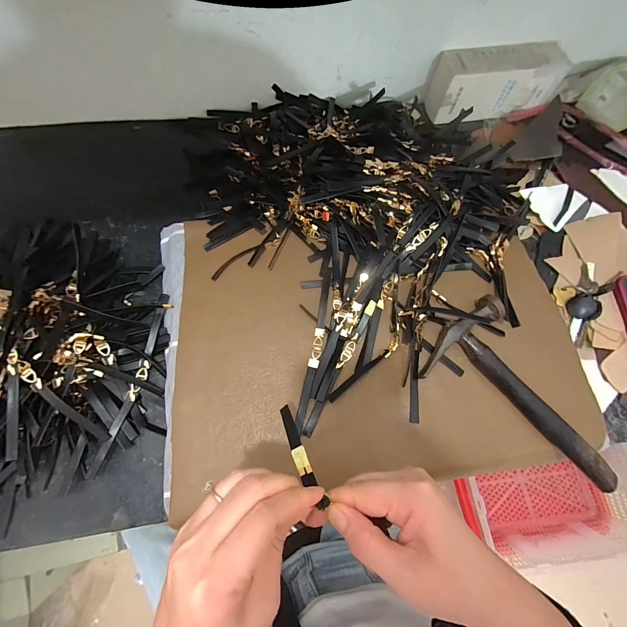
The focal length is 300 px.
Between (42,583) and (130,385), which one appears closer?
(130,385)

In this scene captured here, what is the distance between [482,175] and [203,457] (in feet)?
1.767

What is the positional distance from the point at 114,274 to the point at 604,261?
2.279ft

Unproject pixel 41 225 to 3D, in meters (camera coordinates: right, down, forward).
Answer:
(-0.388, -0.125, 0.428)

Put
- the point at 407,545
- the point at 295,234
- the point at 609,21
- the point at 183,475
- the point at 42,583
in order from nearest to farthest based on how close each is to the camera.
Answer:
the point at 407,545
the point at 183,475
the point at 295,234
the point at 609,21
the point at 42,583

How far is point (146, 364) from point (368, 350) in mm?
274

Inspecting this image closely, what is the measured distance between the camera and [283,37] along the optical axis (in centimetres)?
45.0

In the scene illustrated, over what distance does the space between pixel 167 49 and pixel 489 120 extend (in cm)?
54.6

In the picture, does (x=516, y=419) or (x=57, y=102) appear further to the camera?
(x=57, y=102)

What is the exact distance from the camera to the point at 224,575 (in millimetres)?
155

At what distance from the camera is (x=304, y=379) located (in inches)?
14.21

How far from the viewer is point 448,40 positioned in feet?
1.619

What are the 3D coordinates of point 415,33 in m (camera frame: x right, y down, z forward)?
(0.161, -0.441, 0.472)

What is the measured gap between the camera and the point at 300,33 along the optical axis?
0.450 meters

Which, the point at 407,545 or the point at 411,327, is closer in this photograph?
the point at 407,545

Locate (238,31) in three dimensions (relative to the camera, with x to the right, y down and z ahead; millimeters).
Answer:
(-107, -402, 428)

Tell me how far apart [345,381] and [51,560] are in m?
0.928

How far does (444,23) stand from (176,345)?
62.1 centimetres

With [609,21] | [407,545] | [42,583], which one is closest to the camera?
[407,545]

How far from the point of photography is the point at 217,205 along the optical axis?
1.518ft

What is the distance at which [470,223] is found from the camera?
43.3cm

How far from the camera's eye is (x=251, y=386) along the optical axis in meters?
0.358

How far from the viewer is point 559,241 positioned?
463mm
